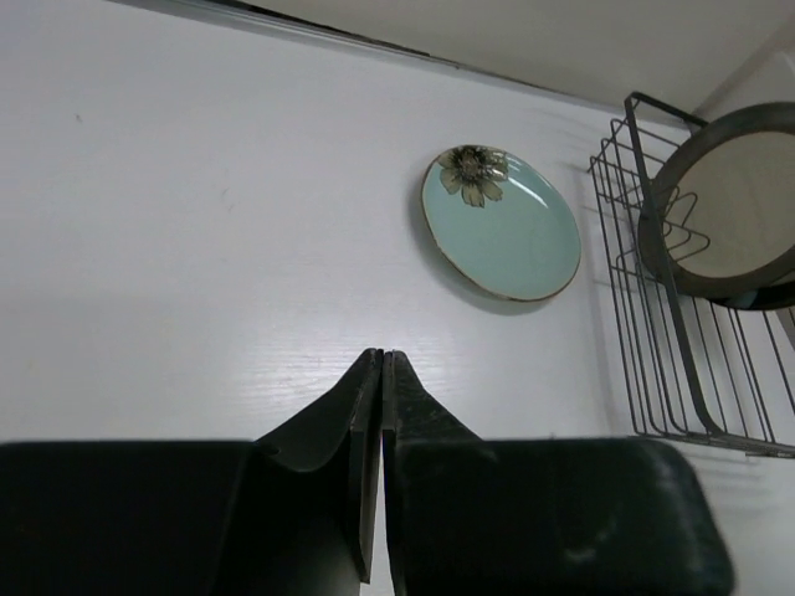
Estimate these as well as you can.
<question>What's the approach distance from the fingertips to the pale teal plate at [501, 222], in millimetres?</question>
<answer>That'd be 332 mm.</answer>
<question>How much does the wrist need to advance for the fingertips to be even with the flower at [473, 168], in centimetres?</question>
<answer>Around 38.9 cm to go.</answer>
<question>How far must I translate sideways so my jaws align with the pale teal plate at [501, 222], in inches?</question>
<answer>I'd say 4.7 in right.</answer>
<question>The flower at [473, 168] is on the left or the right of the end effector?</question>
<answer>Right, as far as I can tell.</answer>
